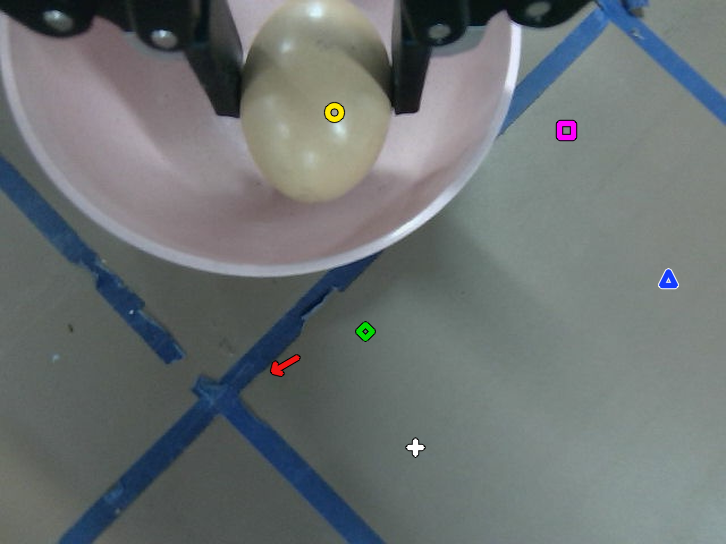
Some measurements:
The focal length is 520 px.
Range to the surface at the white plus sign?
The surface at the white plus sign is at a depth of 0.203 meters.

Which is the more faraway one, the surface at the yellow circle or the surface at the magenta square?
Between the surface at the magenta square and the surface at the yellow circle, the one that lies farther from the camera is the surface at the magenta square.

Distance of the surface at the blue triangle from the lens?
The photo places the surface at the blue triangle at a depth of 0.216 meters.

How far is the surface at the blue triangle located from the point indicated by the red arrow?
The distance of the surface at the blue triangle from the point indicated by the red arrow is about 0.165 meters.

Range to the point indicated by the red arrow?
In this image, the depth of the point indicated by the red arrow is roughly 0.204 meters.

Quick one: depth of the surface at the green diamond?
Along the camera's viewing axis, the surface at the green diamond is 0.208 meters out.

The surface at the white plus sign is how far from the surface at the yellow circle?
As the crow flies, the surface at the yellow circle to the surface at the white plus sign is 0.130 meters.

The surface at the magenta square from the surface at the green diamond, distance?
The estimated distance from the surface at the green diamond to the surface at the magenta square is 0.120 meters.

